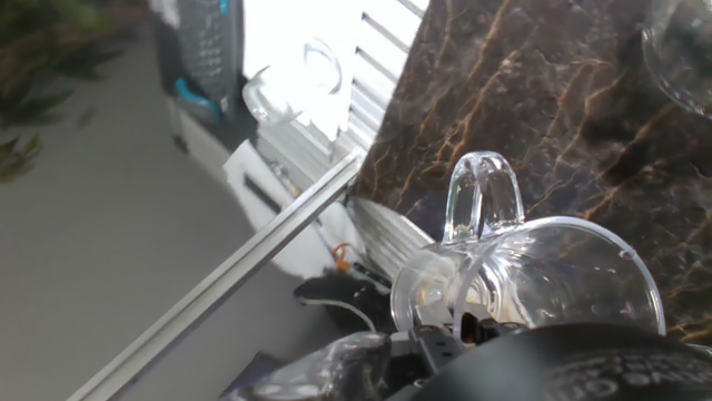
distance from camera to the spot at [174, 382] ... 107.0 cm
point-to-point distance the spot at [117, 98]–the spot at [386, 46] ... 120.1 cm
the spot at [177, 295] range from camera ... 125.1 cm
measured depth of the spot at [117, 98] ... 146.6 cm
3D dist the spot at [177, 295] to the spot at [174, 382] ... 24.2 cm
